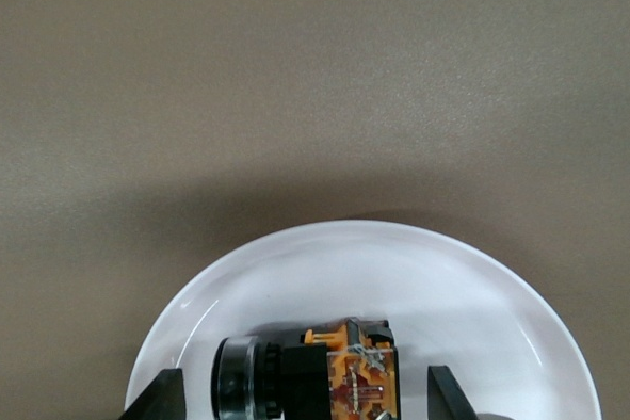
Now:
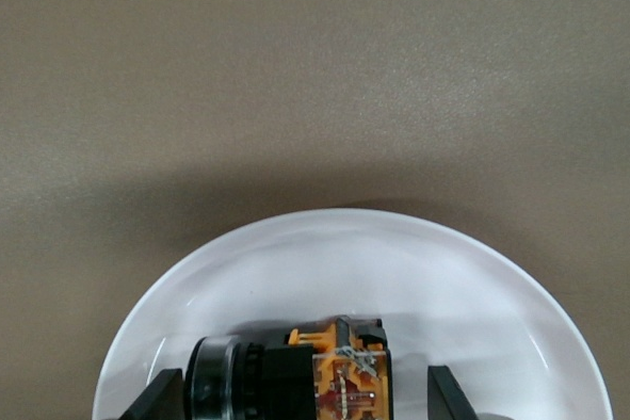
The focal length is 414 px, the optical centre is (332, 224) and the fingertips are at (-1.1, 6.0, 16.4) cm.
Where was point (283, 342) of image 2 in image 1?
[299, 342]
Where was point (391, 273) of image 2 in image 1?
[397, 278]
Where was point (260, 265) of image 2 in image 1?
[276, 272]
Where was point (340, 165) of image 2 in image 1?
[349, 180]
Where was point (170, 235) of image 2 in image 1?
[193, 244]
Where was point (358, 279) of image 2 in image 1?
[366, 284]
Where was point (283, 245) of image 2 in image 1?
[296, 254]
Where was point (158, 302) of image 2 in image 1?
[184, 306]
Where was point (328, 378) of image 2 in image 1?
[341, 373]
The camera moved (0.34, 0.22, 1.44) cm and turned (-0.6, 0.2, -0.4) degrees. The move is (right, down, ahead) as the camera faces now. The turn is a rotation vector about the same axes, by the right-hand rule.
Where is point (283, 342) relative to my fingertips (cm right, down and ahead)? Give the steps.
Same point in image 1: (299, 342)
Lens distortion: small
Without the rotation = (299, 342) rotated by (0.6, -0.2, 0.4) degrees = (297, 337)
Shift in x = 297 - 283 = 14 px
Pixels from centre = 297 - 332 = -35 px
Depth = (focal length × move right - pixels from centre × move ahead) / shift = (414 × 0.34 - (-35) × 1.44) / 14 = (140.76 - (-50.4)) / 14 = 191.16 / 14 = 13.7 cm
Right of the camera = (x - centre x) × depth / focal length = (283 - 332) × 13.7 / 414 = -1.6 cm
Down from the camera = (y - centre y) × depth / focal length = (342 - 224) × 13.7 / 414 = 3.9 cm
From the fingertips = (right, down, depth) - fingertips = (-1.6, 3.9, 13.7) - (-1.1, 6.0, 16.4) = (-0.5, -2.1, -2.7) cm
Between the fingers? no
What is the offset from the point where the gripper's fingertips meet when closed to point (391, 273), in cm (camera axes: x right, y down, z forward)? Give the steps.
Same point in image 1: (397, 278)
Lens distortion: small
Without the rotation = (397, 278) rotated by (0.6, -0.2, 0.4) degrees = (395, 274)
Shift in x = 395 - 391 = 4 px, too small to triangulate
Estimated depth ≈ 14.6 cm
Right of the camera = (x - centre x) × depth / focal length = (391 - 332) × 14.6 / 414 = 2.1 cm
Down from the camera = (y - centre y) × depth / focal length = (273 - 224) × 14.6 / 414 = 1.7 cm
From the fingertips = (right, down, depth) - fingertips = (2.1, 1.7, 14.6) - (-1.1, 6.0, 16.4) = (3.2, -4.3, -1.8) cm
Between the fingers? no
